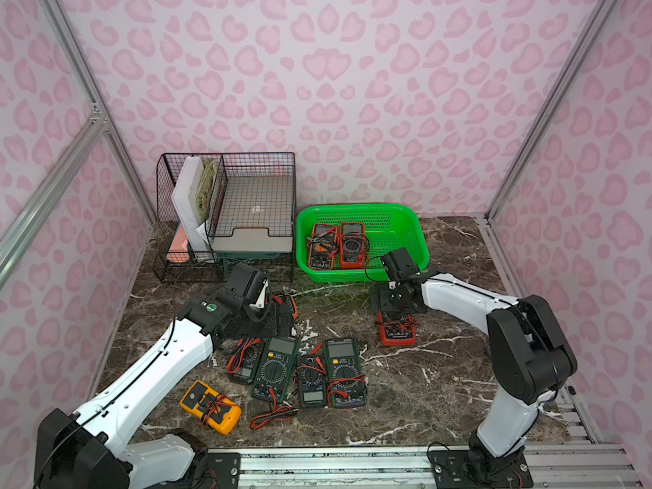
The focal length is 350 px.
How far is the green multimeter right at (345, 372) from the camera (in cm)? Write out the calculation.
Real size ≈ 16.7 cm
Endpoints: (342, 337), (348, 407)
Apparent size = sqrt((348 - 342)^2 + (407 - 337)^2) = 70 px
Distance from the camera = focal length * real size / apparent size = 350 * 16.7 / 70 = 83.5 cm
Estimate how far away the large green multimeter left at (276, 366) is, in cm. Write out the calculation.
Real size ≈ 9.4 cm
Endpoints: (258, 361), (295, 370)
Apparent size = sqrt((295 - 258)^2 + (370 - 361)^2) = 38 px
Distance from the camera = focal length * real size / apparent size = 350 * 9.4 / 38 = 86.6 cm
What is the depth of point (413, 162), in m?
1.11
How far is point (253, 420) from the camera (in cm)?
79.3
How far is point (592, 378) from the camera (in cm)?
85.9
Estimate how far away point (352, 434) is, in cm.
80.0
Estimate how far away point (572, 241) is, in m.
0.92
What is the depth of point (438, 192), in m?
1.20
